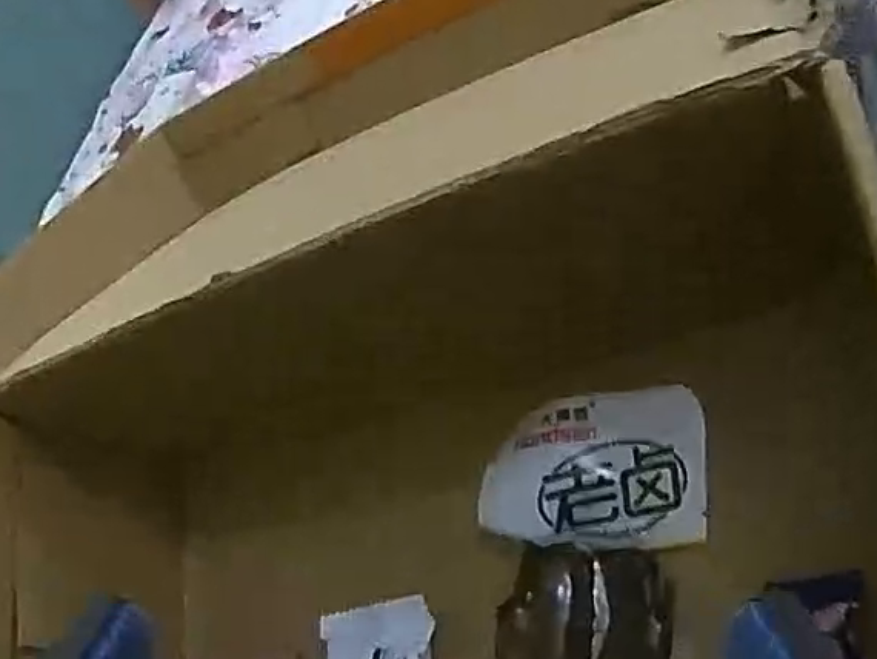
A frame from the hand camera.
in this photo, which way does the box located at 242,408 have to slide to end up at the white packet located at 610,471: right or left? Right.
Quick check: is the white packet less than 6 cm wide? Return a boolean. True
